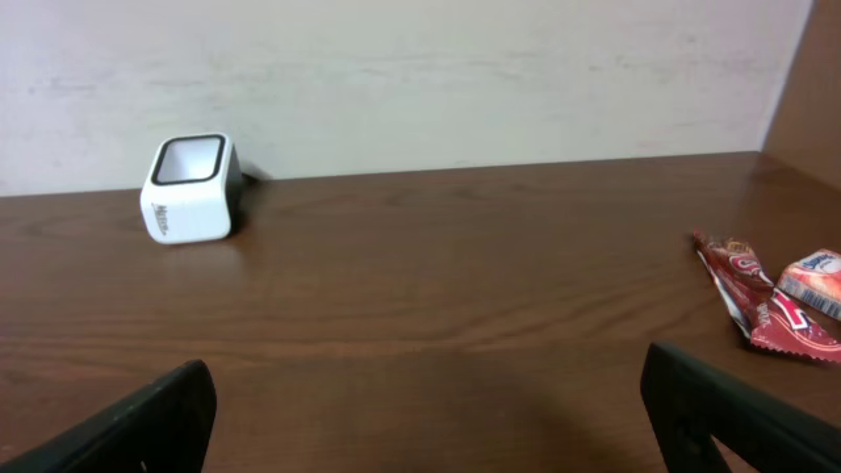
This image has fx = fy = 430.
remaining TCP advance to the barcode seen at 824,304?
211 mm more.
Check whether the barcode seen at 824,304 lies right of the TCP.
yep
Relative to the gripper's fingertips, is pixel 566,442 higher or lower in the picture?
Pixel 566,442 is lower in the picture.
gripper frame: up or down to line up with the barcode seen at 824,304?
It's down in the gripper's frame.
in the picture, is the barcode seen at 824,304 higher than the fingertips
Yep.
